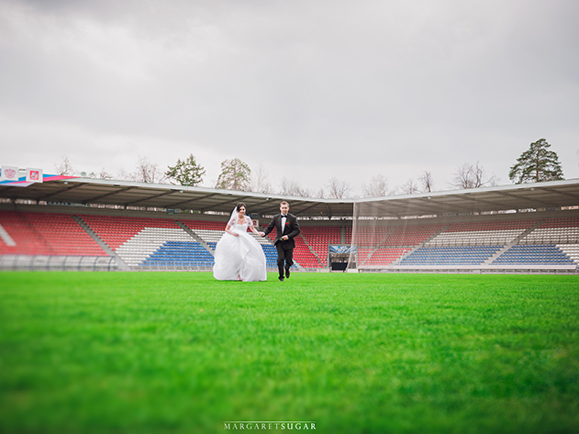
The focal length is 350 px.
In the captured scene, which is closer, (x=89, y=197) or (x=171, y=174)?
(x=89, y=197)

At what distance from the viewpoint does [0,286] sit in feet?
6.01

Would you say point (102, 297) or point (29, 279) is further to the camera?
point (102, 297)

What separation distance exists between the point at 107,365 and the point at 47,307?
1.01 meters

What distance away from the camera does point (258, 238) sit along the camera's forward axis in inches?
1302

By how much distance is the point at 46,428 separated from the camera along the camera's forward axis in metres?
0.93

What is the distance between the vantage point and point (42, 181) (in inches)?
218

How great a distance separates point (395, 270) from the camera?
98.4 ft

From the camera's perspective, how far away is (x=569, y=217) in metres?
30.3

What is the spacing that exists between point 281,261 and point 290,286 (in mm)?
3326

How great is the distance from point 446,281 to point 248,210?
880 inches

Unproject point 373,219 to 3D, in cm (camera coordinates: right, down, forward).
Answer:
(668, 23, 2881)

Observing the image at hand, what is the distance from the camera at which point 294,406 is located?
142cm

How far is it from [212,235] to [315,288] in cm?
2465

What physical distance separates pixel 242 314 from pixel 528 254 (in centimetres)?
3196

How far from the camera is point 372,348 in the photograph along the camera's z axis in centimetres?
252

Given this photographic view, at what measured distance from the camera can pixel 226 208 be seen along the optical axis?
1269 inches

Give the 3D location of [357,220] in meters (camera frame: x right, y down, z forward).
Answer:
(5.41, 0.30, 28.69)

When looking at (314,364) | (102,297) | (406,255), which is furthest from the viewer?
(406,255)

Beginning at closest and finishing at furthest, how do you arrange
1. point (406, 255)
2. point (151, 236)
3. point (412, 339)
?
point (412, 339) < point (151, 236) < point (406, 255)

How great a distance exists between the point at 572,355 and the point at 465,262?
3008 centimetres

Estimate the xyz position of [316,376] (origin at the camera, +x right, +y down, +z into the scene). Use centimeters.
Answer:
(13, 83, 183)
